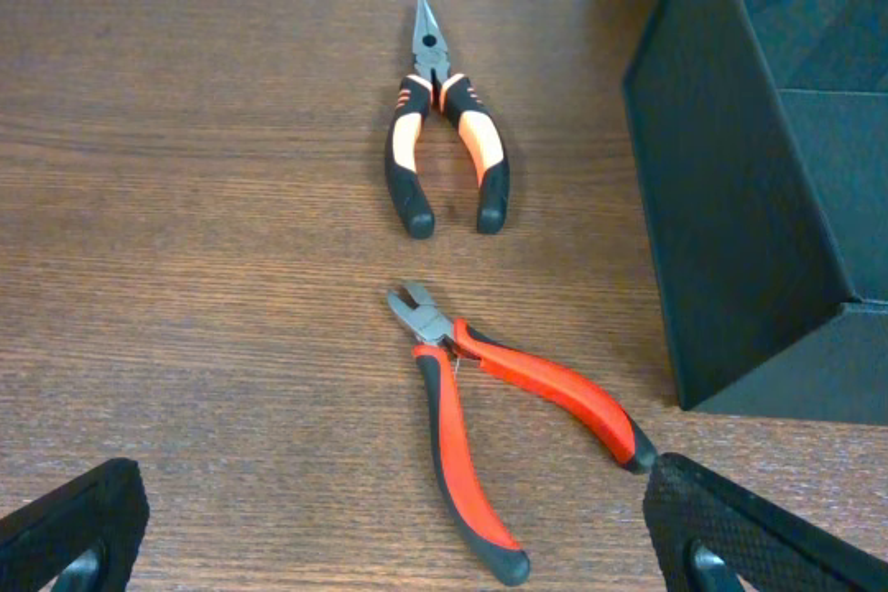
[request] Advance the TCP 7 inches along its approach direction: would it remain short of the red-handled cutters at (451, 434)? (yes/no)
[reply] No.
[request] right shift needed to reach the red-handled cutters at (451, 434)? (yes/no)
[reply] Yes.
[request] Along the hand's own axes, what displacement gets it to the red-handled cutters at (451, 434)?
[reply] Right by 0.7 inches; down by 1.9 inches; forward by 2.8 inches.
